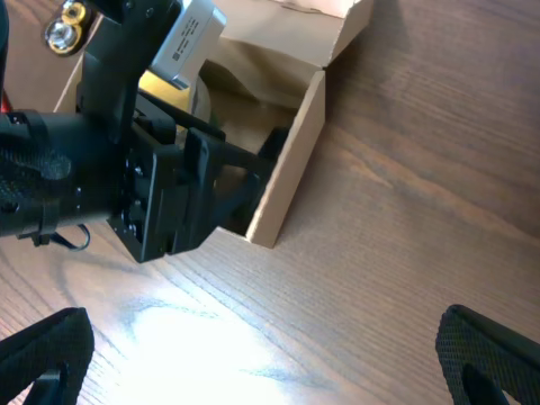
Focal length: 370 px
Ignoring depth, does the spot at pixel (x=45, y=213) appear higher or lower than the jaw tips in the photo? higher
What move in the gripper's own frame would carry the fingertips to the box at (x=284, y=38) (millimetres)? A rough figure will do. right: 15 / up: 68 / forward: 235
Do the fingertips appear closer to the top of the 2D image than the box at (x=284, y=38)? no
